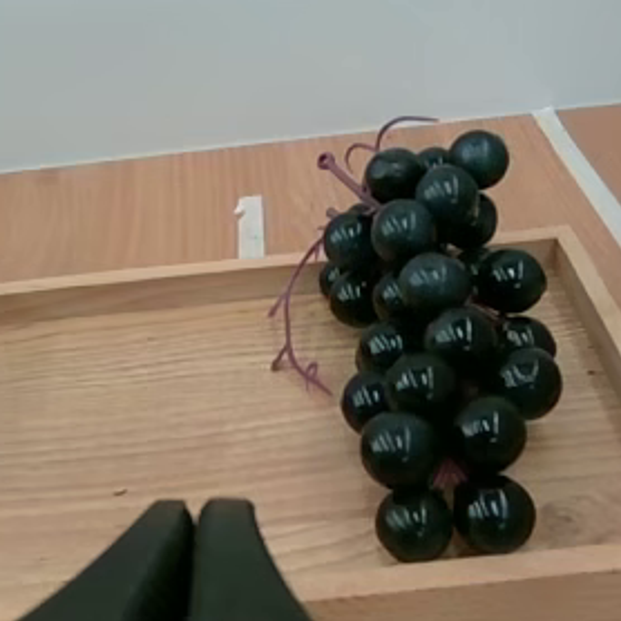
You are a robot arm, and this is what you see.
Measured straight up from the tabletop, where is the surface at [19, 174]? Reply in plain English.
The surface at [19, 174] is 0.0 inches above the tabletop.
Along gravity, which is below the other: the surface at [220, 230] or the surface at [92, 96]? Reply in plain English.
Of the surface at [220, 230] and the surface at [92, 96], the surface at [220, 230] is lower.
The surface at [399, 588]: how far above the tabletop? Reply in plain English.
Relative to the tabletop, the height of the surface at [399, 588] is 0.9 inches.
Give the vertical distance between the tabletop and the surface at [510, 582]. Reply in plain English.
Measured up from the tabletop, the surface at [510, 582] is at 0.9 inches.
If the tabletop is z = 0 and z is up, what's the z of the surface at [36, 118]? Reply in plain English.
The surface at [36, 118] is 1.1 inches above the tabletop.
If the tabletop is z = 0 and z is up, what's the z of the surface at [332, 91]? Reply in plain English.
Measured up from the tabletop, the surface at [332, 91] is at 1.0 inches.
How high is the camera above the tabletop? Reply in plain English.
The lens's height over the tabletop is 8.4 inches.
